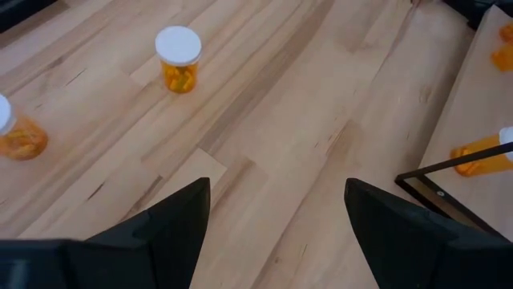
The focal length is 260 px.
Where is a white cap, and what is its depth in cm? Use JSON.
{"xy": [177, 40], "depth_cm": 26.4}
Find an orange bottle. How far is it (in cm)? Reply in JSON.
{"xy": [498, 164], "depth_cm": 28.8}
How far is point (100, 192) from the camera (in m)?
0.26
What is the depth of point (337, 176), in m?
0.33
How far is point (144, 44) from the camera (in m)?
0.33
